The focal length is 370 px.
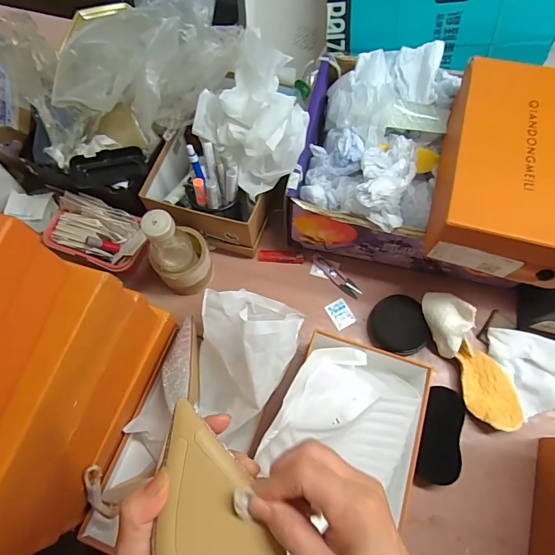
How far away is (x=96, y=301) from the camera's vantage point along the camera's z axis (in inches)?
14.16

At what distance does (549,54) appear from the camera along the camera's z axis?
0.569 metres

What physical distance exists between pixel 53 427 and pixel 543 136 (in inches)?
24.95

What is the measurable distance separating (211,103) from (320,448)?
1.654 feet

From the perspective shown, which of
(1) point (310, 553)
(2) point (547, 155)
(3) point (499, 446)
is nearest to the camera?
(1) point (310, 553)

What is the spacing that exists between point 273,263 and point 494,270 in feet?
1.110

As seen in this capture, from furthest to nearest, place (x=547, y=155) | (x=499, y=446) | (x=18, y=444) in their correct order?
(x=499, y=446) → (x=547, y=155) → (x=18, y=444)

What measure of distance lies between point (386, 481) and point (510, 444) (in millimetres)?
206

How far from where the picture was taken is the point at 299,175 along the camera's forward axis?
0.542m

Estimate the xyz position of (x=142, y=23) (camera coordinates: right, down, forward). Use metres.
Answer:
(-0.186, -0.350, 0.515)

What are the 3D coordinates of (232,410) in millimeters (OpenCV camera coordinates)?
(-63, 183, 514)

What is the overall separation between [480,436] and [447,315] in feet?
0.606

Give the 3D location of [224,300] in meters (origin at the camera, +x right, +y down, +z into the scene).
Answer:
(-0.074, 0.032, 0.523)

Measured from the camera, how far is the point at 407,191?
54.5 centimetres

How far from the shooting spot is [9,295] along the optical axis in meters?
0.297

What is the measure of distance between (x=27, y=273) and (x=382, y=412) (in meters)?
0.397

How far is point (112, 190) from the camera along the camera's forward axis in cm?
57.8

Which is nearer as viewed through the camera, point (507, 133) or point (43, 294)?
point (43, 294)

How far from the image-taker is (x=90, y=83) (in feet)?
1.917

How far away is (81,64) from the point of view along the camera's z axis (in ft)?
1.744

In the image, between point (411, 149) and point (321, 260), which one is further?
point (321, 260)

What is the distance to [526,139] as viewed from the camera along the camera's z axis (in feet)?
1.520

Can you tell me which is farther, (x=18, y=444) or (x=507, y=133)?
(x=507, y=133)
